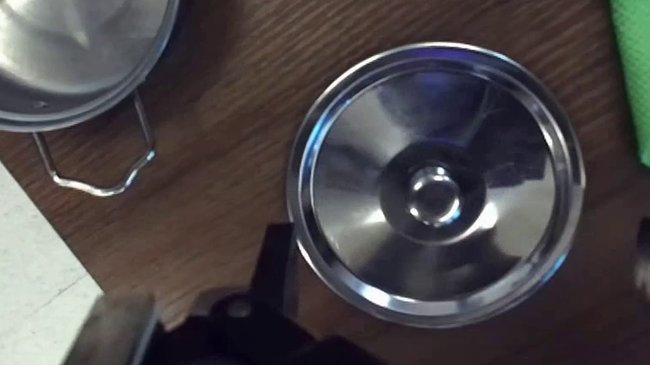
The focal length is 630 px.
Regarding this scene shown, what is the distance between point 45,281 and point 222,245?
2.974ft

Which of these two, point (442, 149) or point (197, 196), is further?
point (197, 196)

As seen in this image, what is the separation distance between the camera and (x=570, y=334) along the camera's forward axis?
0.216 meters

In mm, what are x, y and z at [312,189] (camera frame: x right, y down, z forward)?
(-4, 2, 209)

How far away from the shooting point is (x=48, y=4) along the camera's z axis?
0.210 m

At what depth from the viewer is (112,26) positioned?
20.8 centimetres

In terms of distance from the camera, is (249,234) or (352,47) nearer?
(352,47)

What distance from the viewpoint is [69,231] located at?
23.2 centimetres

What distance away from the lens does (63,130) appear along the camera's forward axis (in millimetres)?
221

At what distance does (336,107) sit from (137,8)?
72mm

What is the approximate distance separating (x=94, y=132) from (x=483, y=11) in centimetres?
13.6

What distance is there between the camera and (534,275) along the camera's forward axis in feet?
0.662

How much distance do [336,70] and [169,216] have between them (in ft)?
0.259

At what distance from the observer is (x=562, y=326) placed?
0.706 ft

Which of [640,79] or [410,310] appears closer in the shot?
[640,79]

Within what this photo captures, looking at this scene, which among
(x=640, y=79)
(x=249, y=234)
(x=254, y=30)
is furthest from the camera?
(x=249, y=234)

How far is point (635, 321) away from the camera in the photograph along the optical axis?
0.211 m

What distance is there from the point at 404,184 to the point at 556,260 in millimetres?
55

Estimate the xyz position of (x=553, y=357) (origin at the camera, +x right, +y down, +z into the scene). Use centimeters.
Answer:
(8.1, 6.2, 21.9)

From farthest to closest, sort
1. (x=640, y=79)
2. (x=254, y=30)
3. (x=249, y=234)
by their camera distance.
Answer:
(x=249, y=234)
(x=254, y=30)
(x=640, y=79)

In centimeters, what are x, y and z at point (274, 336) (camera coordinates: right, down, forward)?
(-0.8, 2.6, 10.6)

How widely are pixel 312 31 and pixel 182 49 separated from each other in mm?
43

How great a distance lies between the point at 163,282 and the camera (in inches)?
9.16
